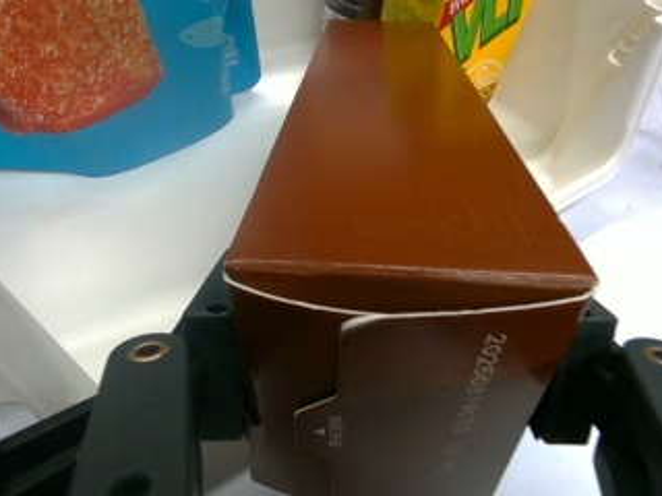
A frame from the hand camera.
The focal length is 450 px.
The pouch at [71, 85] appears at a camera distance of 16.2 centimetres.
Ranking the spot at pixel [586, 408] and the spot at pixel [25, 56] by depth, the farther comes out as the spot at pixel [25, 56].
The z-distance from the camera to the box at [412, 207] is 6.9 centimetres.
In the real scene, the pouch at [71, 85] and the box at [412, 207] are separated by 15.1 centimetres, point to point.
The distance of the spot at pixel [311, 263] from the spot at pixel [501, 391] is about 3.5 centimetres.
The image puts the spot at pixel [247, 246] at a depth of 6.1 centimetres.
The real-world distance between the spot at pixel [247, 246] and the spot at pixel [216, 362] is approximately 2.4 centimetres.
